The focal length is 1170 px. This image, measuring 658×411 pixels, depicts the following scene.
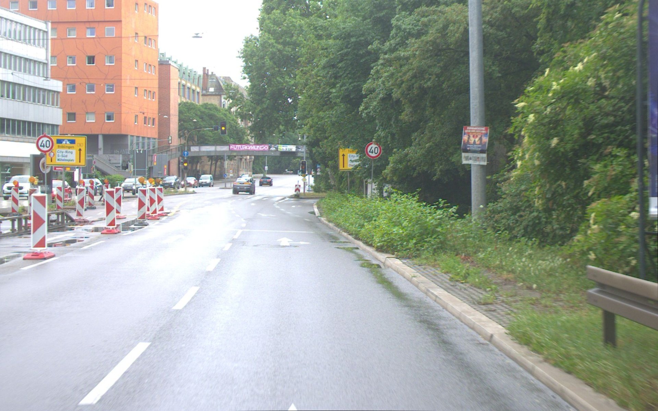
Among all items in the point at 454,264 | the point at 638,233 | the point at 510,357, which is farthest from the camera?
the point at 454,264

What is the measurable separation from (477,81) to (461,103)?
790mm

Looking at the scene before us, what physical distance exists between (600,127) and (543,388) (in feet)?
34.6

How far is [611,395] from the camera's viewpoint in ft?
26.1

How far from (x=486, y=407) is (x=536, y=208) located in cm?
1642

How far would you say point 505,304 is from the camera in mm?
14266

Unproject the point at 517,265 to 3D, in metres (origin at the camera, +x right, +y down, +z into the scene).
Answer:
(3.05, 1.02, 18.75)

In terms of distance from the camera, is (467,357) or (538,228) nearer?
(467,357)

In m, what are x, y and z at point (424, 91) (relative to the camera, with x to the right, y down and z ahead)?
(2.50, -2.79, 30.10)

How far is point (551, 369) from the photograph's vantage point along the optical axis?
9121 mm

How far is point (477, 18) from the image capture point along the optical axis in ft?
96.7

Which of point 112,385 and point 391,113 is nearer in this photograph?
point 112,385

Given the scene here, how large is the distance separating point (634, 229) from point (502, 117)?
16.9 m

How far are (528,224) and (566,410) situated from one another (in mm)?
16309

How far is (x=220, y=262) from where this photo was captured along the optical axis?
21.7 m

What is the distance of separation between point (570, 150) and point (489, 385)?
366 inches

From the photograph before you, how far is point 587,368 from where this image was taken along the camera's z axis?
8692mm

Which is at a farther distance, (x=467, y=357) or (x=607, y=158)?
(x=607, y=158)

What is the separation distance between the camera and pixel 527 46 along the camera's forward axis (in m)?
32.8

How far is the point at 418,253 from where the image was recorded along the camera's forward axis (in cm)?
2236

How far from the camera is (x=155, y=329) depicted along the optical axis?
12040mm

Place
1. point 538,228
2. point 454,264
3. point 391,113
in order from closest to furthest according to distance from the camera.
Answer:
point 454,264, point 538,228, point 391,113

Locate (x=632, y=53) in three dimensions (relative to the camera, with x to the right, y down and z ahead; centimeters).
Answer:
(469, -225, 1802)
